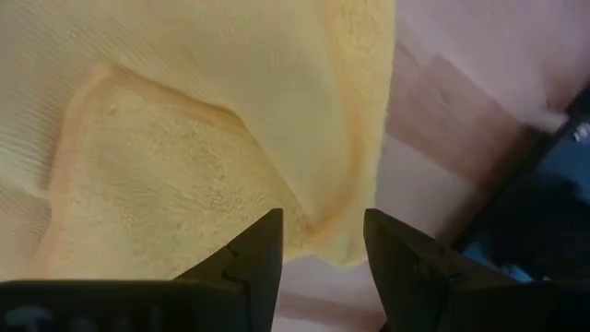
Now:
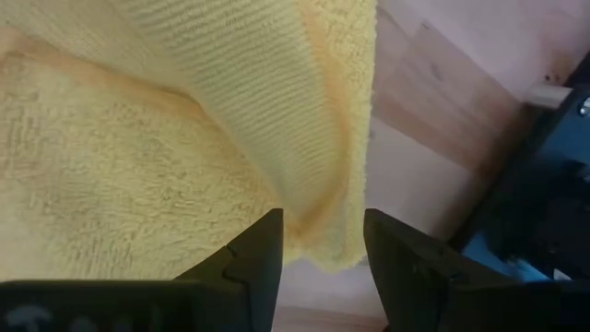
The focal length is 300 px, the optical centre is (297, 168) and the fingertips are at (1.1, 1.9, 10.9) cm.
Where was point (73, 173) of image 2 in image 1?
[135, 170]
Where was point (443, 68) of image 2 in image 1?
[452, 93]
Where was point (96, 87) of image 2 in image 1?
[163, 105]
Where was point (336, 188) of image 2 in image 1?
[348, 193]
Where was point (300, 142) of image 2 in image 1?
[319, 152]
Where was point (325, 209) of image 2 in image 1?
[338, 211]
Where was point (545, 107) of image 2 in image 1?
[543, 131]
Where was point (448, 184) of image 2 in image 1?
[451, 196]
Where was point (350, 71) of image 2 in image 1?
[368, 97]
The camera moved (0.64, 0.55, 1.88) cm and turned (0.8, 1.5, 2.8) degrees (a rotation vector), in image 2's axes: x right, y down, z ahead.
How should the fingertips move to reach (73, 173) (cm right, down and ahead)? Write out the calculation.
Match in image 1: (135, 170)
Lens distortion: small
With the camera's turn undone = (135, 170) rotated by (-0.8, -1.5, -2.8) degrees = (125, 182)
Disparity in x = 125 - 73 = 52 px
Pixels from centre = 125 - 297 = -172 px
Depth = (focal length * move right - pixels from centre * move ahead) / disparity = (300 * 0.64 - (-172) * 1.88) / 52 = (192 - (-323.36)) / 52 = 515.36 / 52 = 9.9 cm
Right of the camera = (x - centre x) * depth / focal length = (73 - 297) * 9.9 / 300 = -7.4 cm
Down from the camera = (y - centre y) * depth / focal length = (173 - 168) * 9.9 / 300 = 0.2 cm
Offset = (right, down, depth) - fingertips = (-7.4, 0.2, 9.9) - (1.1, 1.9, 10.9) = (-8.5, -1.7, -1.0) cm
Would the fingertips close on that exact spot? no
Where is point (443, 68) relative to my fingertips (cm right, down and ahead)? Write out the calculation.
Match in image 1: (452, 93)
Lens distortion: small
With the camera's turn undone = (452, 93) rotated by (-0.8, -1.5, -2.8) degrees = (438, 91)
Disparity in y = 91 - 68 = 23 px
Pixels from centre = 91 - 168 = -77 px
Depth = (focal length * move down - pixels from centre * move ahead) / disparity = (300 * 0.55 - (-77) * 1.88) / 23 = (165 - (-144.76)) / 23 = 309.76 / 23 = 13.5 cm
Right of the camera = (x - centre x) * depth / focal length = (443 - 297) * 13.5 / 300 = 6.6 cm
Down from the camera = (y - centre y) * depth / focal length = (68 - 168) * 13.5 / 300 = -4.5 cm
Offset = (right, down, depth) - fingertips = (6.6, -4.5, 13.5) - (1.1, 1.9, 10.9) = (5.5, -6.4, 2.6) cm
Would the fingertips close on that exact spot? no
